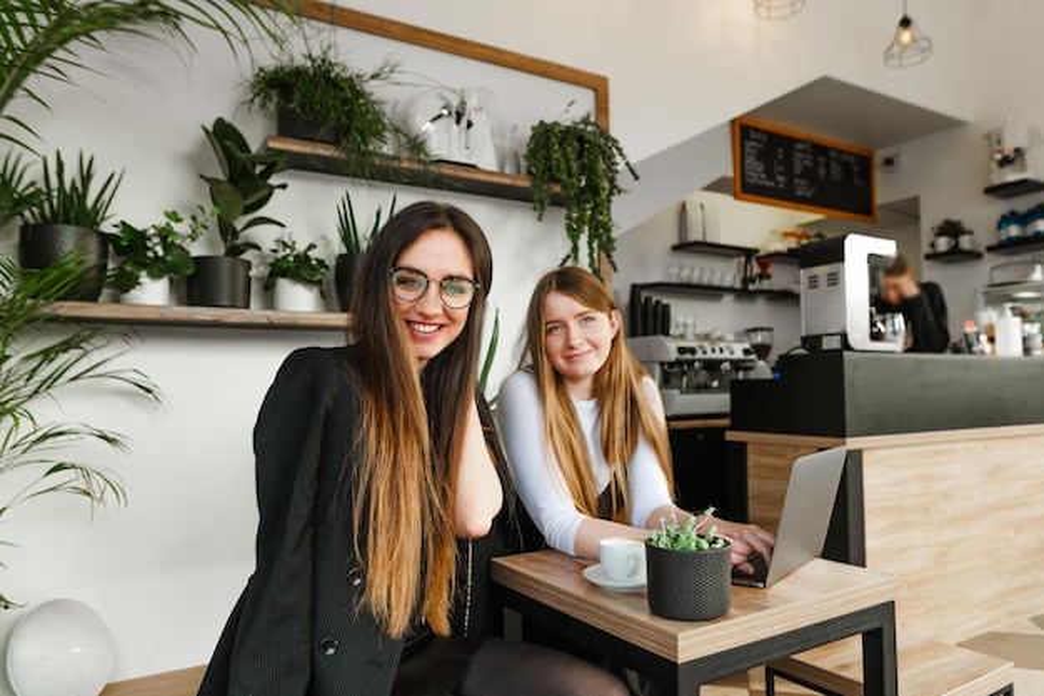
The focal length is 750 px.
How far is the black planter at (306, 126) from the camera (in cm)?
251.8
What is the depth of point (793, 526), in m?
1.132
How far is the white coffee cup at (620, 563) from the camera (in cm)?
108.9
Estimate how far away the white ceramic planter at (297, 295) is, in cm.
250.0
